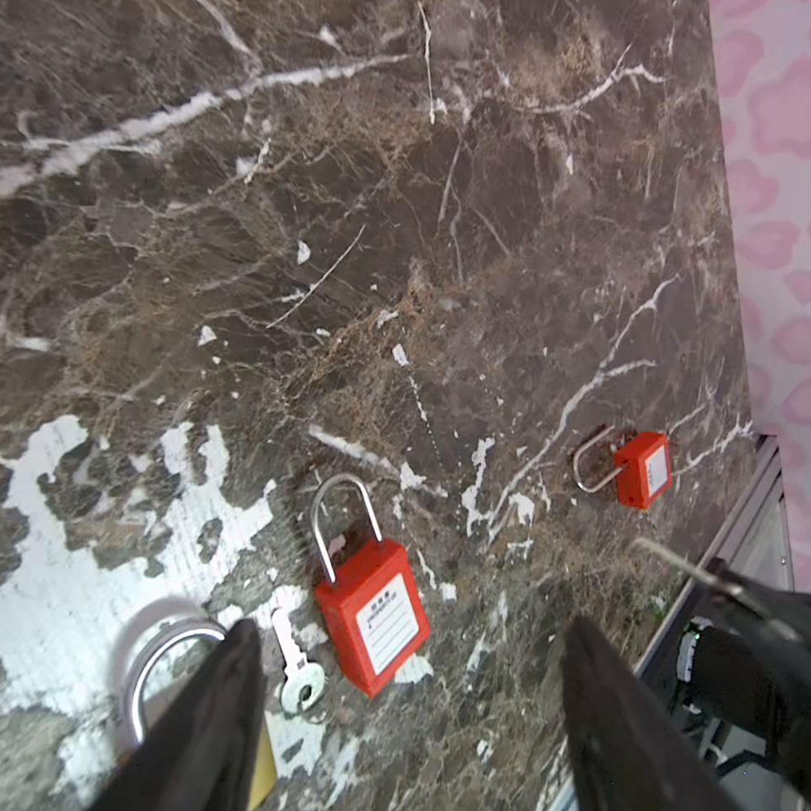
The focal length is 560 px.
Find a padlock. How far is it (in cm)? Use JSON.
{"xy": [373, 609], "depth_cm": 23.6}
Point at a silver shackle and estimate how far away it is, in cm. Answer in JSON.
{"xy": [344, 477], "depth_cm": 23.8}
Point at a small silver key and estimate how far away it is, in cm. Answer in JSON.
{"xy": [306, 675], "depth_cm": 23.5}
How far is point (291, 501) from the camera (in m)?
0.232
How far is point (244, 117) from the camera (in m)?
0.218
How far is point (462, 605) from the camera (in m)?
0.302
